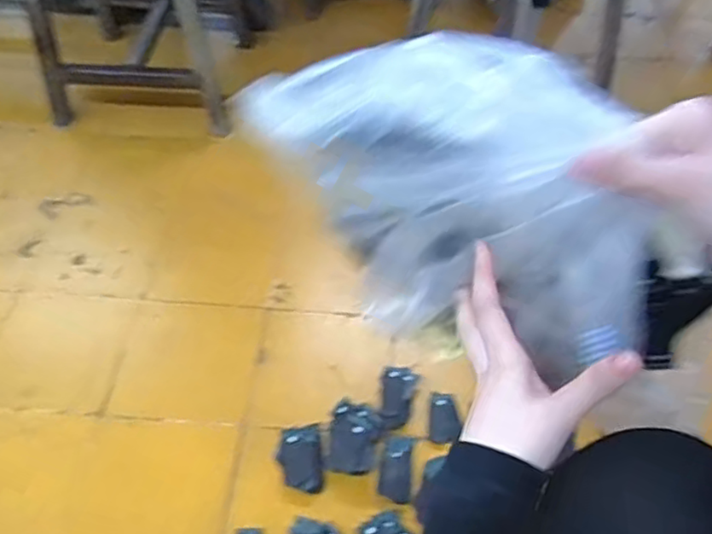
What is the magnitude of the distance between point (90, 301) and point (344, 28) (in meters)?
0.919

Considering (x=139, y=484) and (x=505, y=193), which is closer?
(x=505, y=193)

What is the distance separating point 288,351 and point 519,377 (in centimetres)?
59.0

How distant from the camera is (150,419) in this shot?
2.850 feet

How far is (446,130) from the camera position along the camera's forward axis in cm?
37.9

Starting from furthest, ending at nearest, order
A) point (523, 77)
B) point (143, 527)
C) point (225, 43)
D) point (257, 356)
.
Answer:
1. point (225, 43)
2. point (257, 356)
3. point (143, 527)
4. point (523, 77)

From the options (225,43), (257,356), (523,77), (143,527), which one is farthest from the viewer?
(225,43)

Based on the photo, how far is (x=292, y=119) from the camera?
0.394m

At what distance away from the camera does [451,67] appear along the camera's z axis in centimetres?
37.6

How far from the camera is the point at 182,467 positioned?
32.98 inches

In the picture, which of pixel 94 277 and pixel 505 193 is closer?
pixel 505 193

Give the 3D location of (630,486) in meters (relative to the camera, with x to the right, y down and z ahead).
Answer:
(0.159, 0.127, 0.367)

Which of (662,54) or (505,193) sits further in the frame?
(662,54)

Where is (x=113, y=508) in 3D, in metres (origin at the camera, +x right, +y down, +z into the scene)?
(-0.299, 0.299, 0.803)

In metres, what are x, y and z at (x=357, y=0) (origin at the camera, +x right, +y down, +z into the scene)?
(0.004, -0.630, 1.515)

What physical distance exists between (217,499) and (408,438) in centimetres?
25.7

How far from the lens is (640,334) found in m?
0.382

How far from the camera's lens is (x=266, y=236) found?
1033 millimetres

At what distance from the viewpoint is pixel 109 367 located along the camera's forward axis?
0.916 m

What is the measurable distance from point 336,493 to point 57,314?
49.8 centimetres

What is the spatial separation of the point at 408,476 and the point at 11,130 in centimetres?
97.6

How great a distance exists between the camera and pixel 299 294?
3.270 ft

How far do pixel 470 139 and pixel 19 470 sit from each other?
2.444 feet
